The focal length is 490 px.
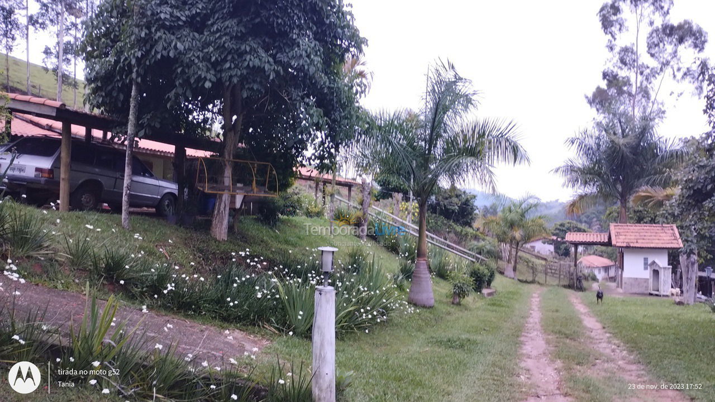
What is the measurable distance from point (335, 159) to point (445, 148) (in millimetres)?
2562

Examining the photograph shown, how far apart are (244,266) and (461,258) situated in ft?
43.0

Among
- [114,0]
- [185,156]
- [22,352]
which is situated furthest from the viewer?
[185,156]

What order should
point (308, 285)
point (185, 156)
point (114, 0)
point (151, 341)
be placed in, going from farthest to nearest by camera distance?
point (185, 156) → point (114, 0) → point (308, 285) → point (151, 341)

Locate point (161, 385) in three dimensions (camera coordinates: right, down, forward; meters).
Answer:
(-1.67, 1.57, 4.16)

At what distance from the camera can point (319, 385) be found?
448 cm

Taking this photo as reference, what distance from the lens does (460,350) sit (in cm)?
780

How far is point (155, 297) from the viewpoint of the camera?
670cm

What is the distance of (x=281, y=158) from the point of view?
38.3 feet

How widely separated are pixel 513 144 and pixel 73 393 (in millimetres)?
9550

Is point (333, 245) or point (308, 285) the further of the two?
point (333, 245)

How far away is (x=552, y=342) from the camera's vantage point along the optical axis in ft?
29.4

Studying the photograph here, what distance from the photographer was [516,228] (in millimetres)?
26188

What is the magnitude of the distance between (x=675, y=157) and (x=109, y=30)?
22328 millimetres

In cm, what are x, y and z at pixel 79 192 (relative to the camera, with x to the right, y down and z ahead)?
(-590, -18, 1039)

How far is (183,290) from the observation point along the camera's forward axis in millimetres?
6867

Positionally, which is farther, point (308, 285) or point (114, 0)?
point (114, 0)

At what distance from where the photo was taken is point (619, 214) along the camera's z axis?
26.4 meters

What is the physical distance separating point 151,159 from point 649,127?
2110 centimetres

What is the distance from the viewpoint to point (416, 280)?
1132 centimetres

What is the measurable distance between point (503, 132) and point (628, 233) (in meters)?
12.8

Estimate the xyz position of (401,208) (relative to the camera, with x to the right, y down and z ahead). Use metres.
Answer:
(2.16, 0.37, 24.14)

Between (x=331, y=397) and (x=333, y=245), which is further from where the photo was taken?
(x=333, y=245)
